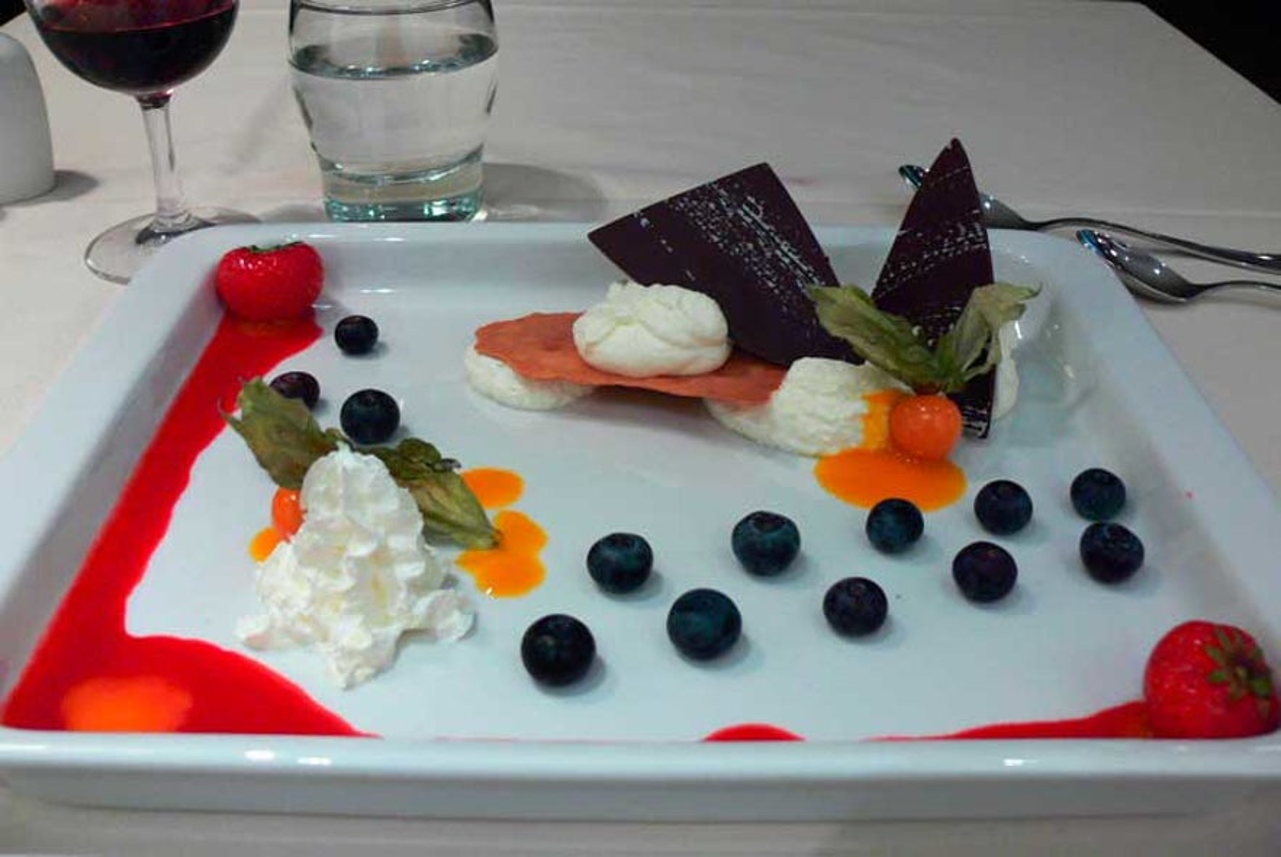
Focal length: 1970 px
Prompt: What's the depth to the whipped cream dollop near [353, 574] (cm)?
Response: About 42.2 centimeters.

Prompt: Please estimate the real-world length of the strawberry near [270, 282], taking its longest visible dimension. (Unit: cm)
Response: About 3.0 centimeters.

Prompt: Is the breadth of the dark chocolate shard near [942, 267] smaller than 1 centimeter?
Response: No.

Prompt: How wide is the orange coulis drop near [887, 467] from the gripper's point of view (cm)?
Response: About 3.5 centimeters.

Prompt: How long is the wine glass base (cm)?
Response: About 5.1 centimeters.

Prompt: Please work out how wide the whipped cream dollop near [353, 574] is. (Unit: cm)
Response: About 5.0 centimeters.

